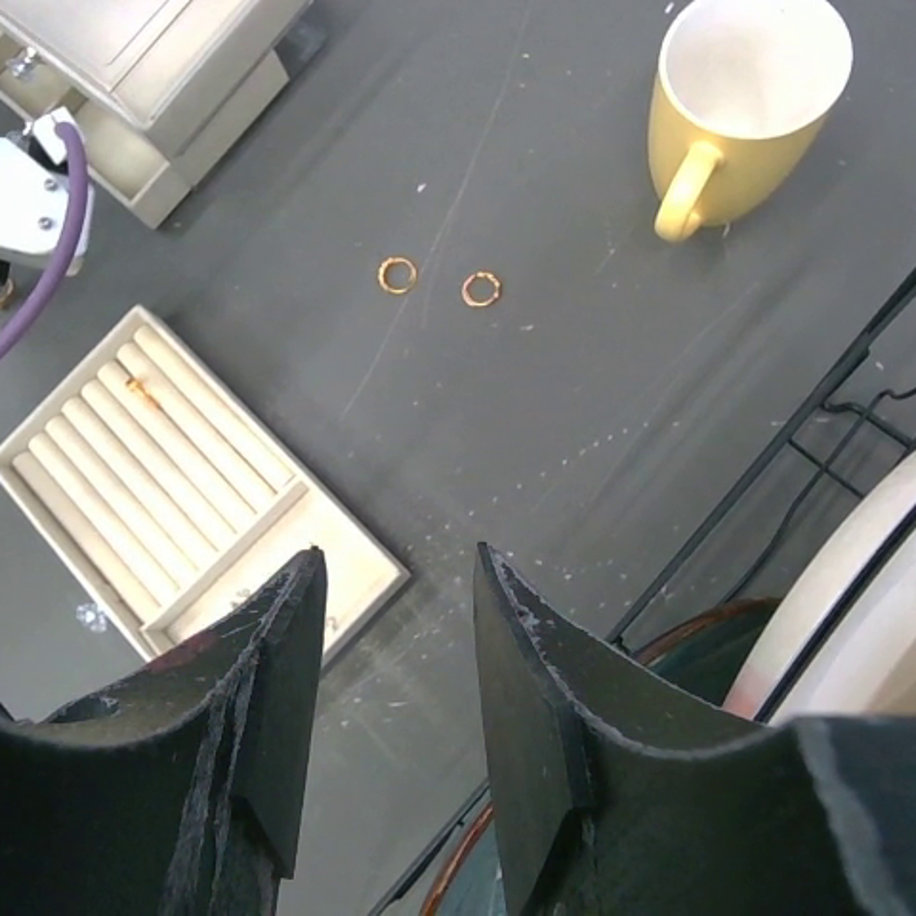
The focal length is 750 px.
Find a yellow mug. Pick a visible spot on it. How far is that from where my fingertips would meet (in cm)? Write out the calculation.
Where the fingertips would meet: at (399, 566), depth ≈ 14.9 cm
Yellow mug: at (754, 71), depth ≈ 37.3 cm
Ahead = object depth - fingertip depth = 37.3 - 14.9 = 22.4 cm
Right of the fingertips ≈ 17.4 cm
Down from the fingertips ≈ -21.8 cm
Straight-line distance = sqrt(ahead^2 + right^2 + down^2) = sqrt(22.4^2 + 17.4^2 + (-21.8)^2) = 35.8 cm
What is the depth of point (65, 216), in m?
0.35
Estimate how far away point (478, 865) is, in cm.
38.1
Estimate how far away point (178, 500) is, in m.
0.43
